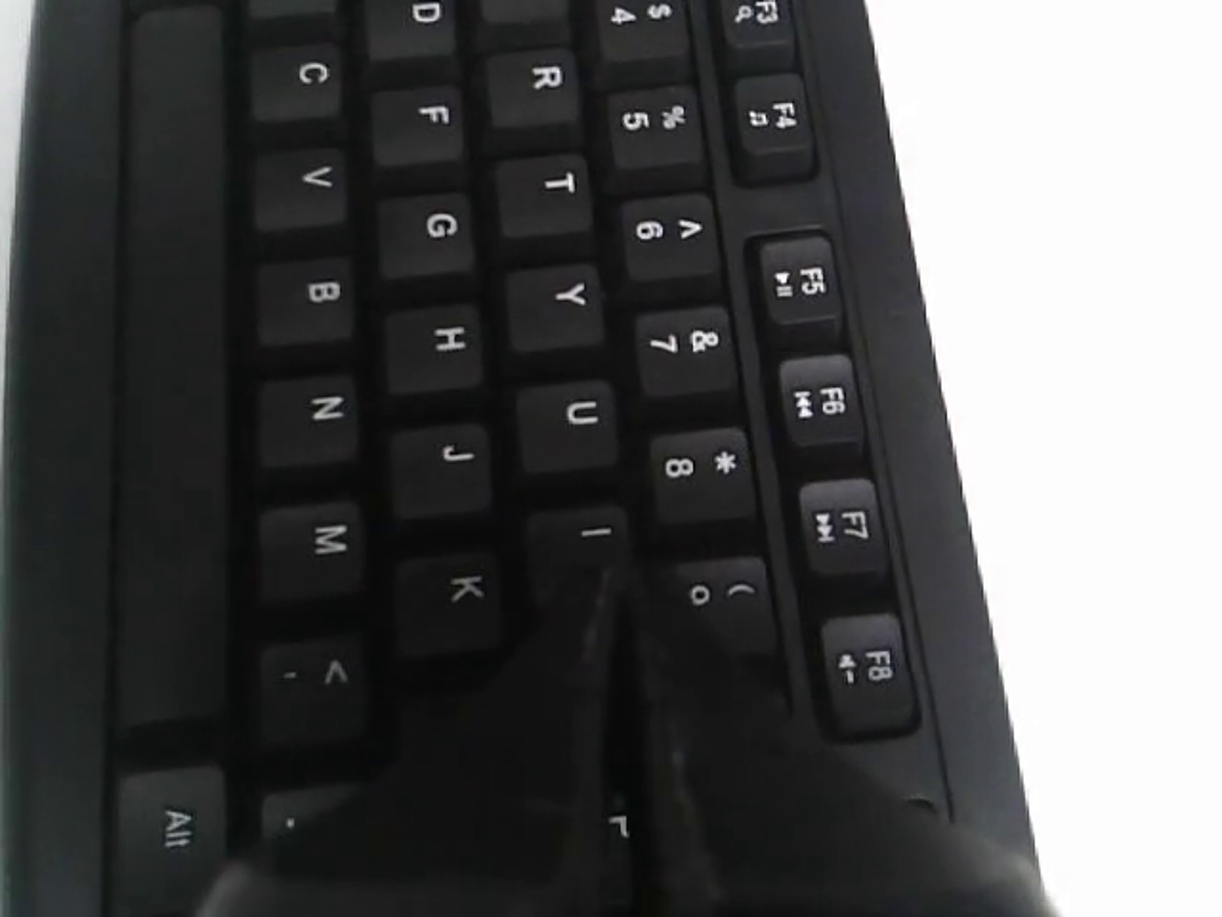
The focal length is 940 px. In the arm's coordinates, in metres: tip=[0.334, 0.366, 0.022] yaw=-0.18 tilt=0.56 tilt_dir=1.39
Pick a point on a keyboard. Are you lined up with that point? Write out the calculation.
Keyboard: at (422, 310)
Spot straight below the gripper: (619, 677)
Gap right in the picture ≈ -0.031 m
Gap up in the picture ≈ 0.053 m
Picture right, in the arm's axes = (cos(yaw), sin(yaw)) = (cos(-0.18), sin(-0.18)) = (0.984, -0.179)
Picture up, in the arm's axes = (-sin(yaw), cos(yaw)) = (0.179, 0.984)
Move = gap right × picture right + gap up × picture up = -0.031 × (0.984, -0.179) + 0.053 × (0.179, 0.984) = (-0.021, 0.058) m
Goal = tip + move = (0.334, 0.366) + (-0.021, 0.058) = (0.313, 0.424) m
Length of the move = √((-0.021)² + 0.058²) = 0.062 m
Lined up (within 0.02 m)? 0.062 ≥ 0.02, so no
